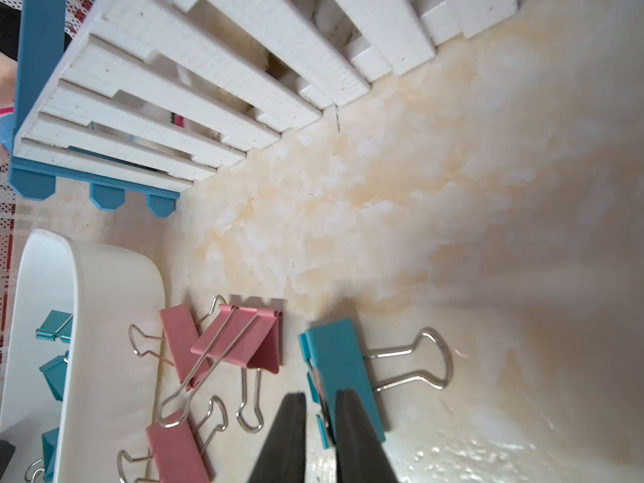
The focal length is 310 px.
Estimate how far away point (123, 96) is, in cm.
15.3
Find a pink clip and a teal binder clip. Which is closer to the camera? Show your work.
Pink clip: pixel (255, 350), depth ≈ 16.7 cm
Teal binder clip: pixel (333, 356), depth ≈ 13.7 cm
Comparison: 13.7 < 16.7
Closer: teal binder clip
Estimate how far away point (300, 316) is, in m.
0.175
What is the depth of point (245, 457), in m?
0.190
